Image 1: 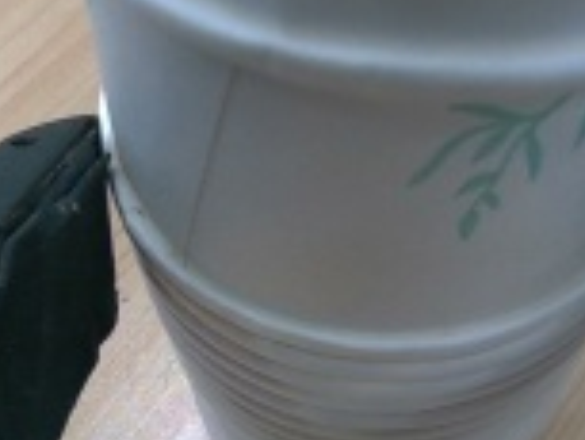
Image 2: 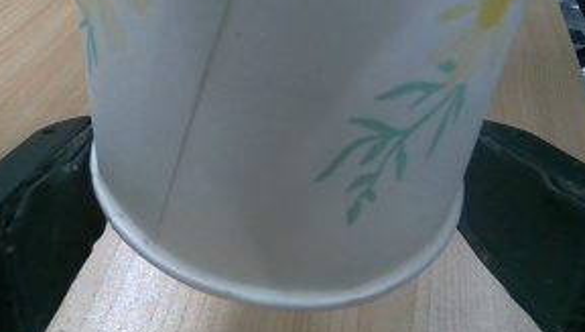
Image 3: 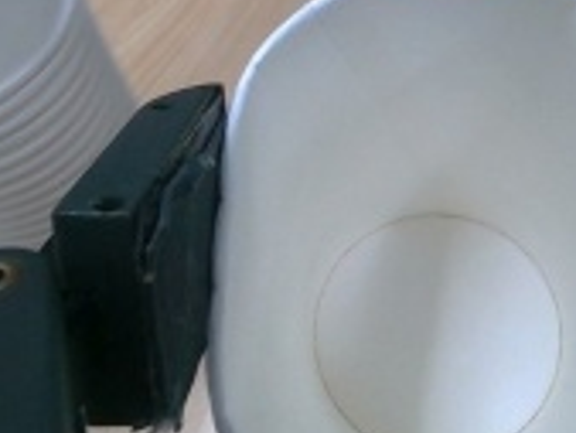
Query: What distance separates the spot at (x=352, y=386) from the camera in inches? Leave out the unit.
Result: 4.6
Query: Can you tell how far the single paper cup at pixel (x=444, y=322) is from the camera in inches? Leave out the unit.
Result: 4.6
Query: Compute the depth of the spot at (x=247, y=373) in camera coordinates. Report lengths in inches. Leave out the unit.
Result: 3.8
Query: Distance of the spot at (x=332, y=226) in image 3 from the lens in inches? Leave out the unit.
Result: 4.6
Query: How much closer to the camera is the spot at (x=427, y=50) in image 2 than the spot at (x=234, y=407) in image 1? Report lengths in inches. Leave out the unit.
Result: 2.2
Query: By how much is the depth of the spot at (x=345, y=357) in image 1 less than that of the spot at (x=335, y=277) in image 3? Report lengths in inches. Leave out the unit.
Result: 1.6
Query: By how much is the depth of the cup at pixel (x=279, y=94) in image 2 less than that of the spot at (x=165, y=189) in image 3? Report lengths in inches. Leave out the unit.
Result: 1.2
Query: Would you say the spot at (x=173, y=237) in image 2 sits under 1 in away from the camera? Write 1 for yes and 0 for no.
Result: 0
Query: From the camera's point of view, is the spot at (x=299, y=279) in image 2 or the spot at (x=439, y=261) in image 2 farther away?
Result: spot at (x=439, y=261) in image 2
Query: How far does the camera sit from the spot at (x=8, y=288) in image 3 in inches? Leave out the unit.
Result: 2.8
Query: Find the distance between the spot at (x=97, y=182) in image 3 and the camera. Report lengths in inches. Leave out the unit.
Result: 3.1
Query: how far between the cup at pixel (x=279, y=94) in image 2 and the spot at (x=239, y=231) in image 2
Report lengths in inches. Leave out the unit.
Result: 0.8
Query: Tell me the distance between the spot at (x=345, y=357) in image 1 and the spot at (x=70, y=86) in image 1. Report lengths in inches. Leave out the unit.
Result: 7.0
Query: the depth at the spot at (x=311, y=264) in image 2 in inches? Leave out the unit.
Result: 2.6
